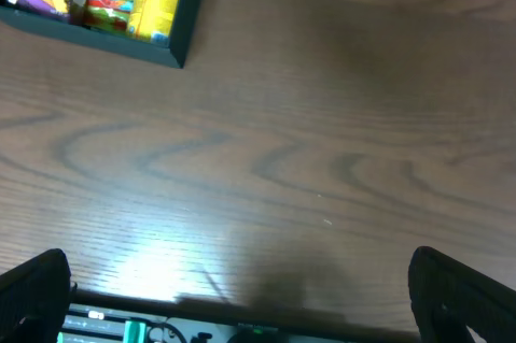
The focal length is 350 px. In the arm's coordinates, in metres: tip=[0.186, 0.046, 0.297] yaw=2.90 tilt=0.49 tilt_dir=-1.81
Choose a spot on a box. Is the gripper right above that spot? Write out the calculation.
Box: pixel (168, 56)
Where the gripper would land: (234, 194)
Error right in the image ≈ -0.071 m
Error up in the image ≈ 0.148 m
Image right, in the arm's axes = (cos(yaw), sin(yaw)) = (cos(2.90), sin(2.90)) = (-0.971, 0.239)
Image up, in the arm's axes = (-sin(yaw), cos(yaw)) = (-0.239, -0.971)
Move = error right · image right + error up · image up = -0.071 · (-0.971, 0.239) + 0.148 · (-0.239, -0.971) = (0.034, -0.161) m
New position = tip + move = (0.186, 0.046) + (0.034, -0.161) = (0.220, -0.115) m
Distance to move = √(0.034² + (-0.161)²) = 0.165 m
Lined up (within 0.02 m)? 0.165 ≥ 0.02, so no
